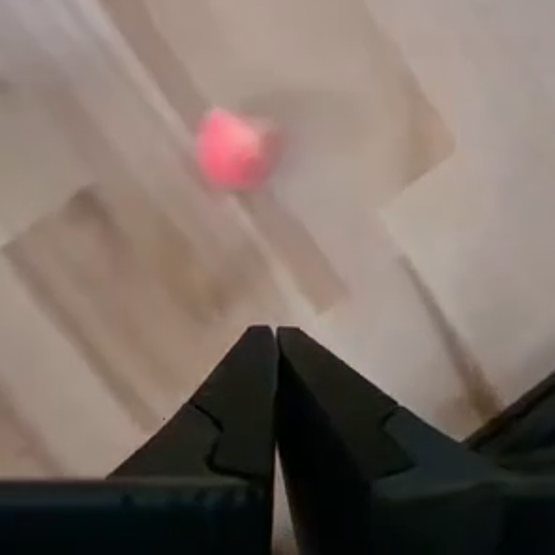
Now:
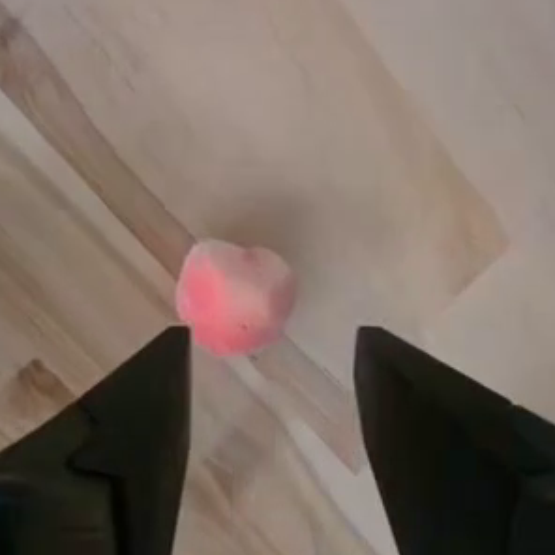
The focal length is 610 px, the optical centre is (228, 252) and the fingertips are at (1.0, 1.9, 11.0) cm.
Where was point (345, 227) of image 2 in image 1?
[326, 121]
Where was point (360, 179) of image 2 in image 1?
[340, 86]
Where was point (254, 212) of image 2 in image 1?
[258, 97]
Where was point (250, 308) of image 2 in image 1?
[245, 148]
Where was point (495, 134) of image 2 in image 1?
[450, 68]
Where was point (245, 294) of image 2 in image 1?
[242, 133]
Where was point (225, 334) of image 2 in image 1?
[225, 172]
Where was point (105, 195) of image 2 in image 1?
[154, 72]
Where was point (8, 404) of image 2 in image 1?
[65, 217]
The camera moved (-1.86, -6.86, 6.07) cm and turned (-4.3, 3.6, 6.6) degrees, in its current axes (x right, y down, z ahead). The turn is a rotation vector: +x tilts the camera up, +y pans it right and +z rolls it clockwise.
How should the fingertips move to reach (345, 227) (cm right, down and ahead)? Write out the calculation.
In image 1: (326, 121)
Lens distortion: small
Corrected for the turn = (326, 121) rotated by (4.3, -3.6, -6.6) degrees = (270, 65)
Parallax in y = 65 − 227 = -162 px
Pixels from centre = 65 − 252 = -187 px
Depth = (focal length × move down − pixels from centre × move ahead) ÷ parallax = (610 × (-6.86) − (-187) × 6.07) ÷ (-162) = (-4184.6 − (-1135.09)) ÷ (-162) = -3049.51 ÷ (-162) = 18.8 cm
Right of the camera = (x − centre x) × depth ÷ focal length = (345 − 228) × 18.8 ÷ 610 = 3.6 cm
Down from the camera = (y − centre y) × depth ÷ focal length = (227 − 252) × 18.8 ÷ 610 = -0.8 cm
From the fingertips = (right, down, depth) − fingertips = (3.6, -0.8, 18.8) − (1.0, 1.9, 11.0) = (2.6, -2.7, 7.8) cm
Is that point where the fingertips would close? no
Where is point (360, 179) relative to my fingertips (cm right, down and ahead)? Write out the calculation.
In image 1: (340, 86)
Lens distortion: small
Corrected for the turn = (340, 86) rotated by (4.3, -3.6, -6.6) degrees = (280, 28)
Parallax in y = 28 − 179 = -151 px
Pixels from centre = 28 − 252 = -224 px
Depth = (focal length × move down − pixels from centre × move ahead) ÷ parallax = (610 × (-6.86) − (-224) × 6.07) ÷ (-151) = (-4184.6 − (-1359.68)) ÷ (-151) = -2824.92 ÷ (-151) = 18.7 cm
Right of the camera = (x − centre x) × depth ÷ focal length = (360 − 228) × 18.7 ÷ 610 = 4.0 cm
Down from the camera = (y − centre y) × depth ÷ focal length = (179 − 252) × 18.7 ÷ 610 = -2.2 cm
From the fingertips = (right, down, depth) − fingertips = (4.0, -2.2, 18.7) − (1.0, 1.9, 11.0) = (3.0, -4.1, 7.7) cm
Is that point where the fingertips would close? no
